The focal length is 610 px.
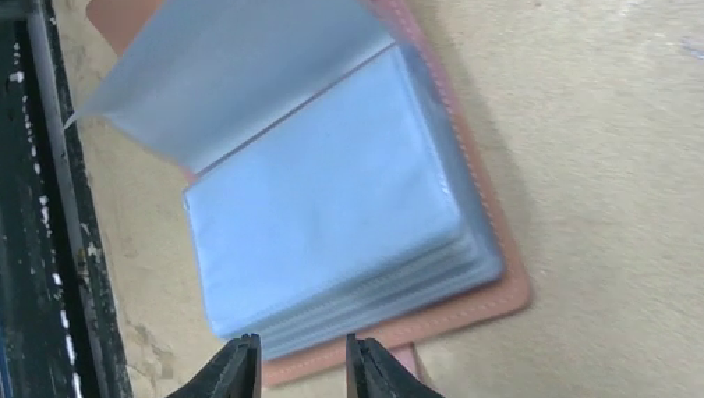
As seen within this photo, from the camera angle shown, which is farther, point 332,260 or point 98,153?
point 98,153

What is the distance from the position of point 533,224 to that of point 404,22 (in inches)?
2.70

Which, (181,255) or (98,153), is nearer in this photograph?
(181,255)

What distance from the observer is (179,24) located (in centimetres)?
16.3

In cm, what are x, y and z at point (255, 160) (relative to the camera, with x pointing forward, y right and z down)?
(19.6, -3.2, -1.2)

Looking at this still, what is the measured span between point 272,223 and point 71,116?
157mm

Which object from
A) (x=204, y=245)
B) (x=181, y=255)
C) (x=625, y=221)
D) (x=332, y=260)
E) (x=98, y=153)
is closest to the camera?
(x=625, y=221)

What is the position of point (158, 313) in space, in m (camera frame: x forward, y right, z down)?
(0.250, -0.082, 0.049)

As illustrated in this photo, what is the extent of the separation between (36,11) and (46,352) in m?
0.18

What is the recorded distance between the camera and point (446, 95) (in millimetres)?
184

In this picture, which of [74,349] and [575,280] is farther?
[74,349]

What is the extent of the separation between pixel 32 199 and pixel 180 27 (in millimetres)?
183

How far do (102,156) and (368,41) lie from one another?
15.7 cm

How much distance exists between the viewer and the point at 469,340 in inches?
7.00

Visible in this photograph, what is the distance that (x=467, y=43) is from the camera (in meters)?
0.18

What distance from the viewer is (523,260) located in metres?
0.17

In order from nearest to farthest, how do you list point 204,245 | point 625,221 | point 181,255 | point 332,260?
point 625,221
point 332,260
point 204,245
point 181,255

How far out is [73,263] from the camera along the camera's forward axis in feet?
0.94

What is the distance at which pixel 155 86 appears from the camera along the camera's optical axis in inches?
6.90

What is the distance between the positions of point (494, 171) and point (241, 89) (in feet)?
0.26

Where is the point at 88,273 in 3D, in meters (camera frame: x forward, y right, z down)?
(0.279, -0.126, 0.035)

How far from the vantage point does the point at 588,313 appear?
6.34 inches

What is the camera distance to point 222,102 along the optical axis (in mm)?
184
